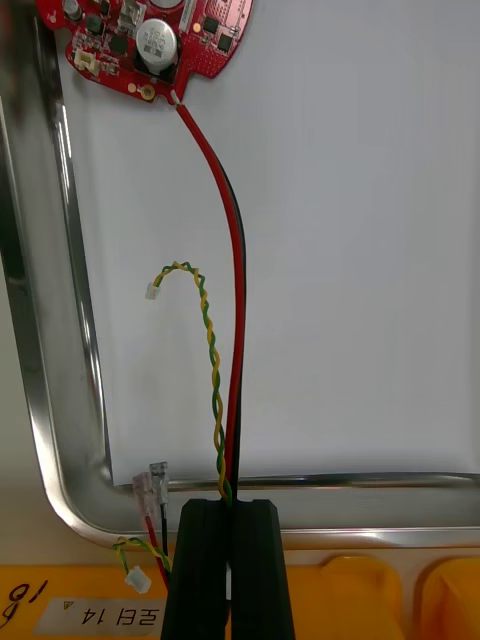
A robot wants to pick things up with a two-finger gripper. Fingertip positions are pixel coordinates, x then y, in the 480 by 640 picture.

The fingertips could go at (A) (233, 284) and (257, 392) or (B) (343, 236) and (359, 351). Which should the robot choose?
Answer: A

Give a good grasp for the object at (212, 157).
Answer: [[206, 176], [261, 373]]

